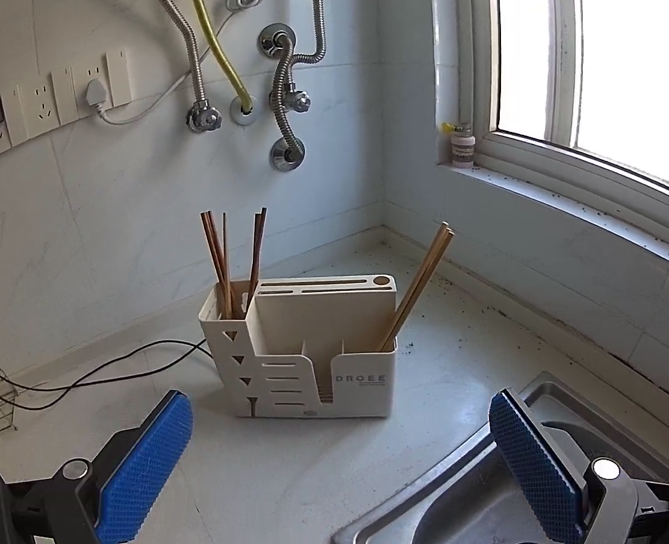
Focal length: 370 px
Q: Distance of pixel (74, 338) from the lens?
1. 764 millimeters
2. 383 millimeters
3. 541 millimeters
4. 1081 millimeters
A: 3. 541 millimeters
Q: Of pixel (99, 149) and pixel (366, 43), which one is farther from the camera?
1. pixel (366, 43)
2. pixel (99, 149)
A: 1. pixel (366, 43)
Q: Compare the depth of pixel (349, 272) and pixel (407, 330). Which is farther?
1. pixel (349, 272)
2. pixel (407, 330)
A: 1. pixel (349, 272)
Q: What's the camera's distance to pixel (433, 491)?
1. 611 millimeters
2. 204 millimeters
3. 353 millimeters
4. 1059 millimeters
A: 3. 353 millimeters
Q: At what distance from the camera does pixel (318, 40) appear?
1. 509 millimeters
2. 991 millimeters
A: 1. 509 millimeters
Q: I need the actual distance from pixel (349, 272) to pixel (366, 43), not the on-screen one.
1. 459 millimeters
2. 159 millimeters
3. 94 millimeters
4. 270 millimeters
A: 1. 459 millimeters
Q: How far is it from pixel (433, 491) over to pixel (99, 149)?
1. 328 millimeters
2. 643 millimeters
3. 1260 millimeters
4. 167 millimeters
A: 2. 643 millimeters
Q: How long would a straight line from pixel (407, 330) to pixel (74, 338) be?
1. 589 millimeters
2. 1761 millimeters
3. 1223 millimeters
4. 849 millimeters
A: 1. 589 millimeters
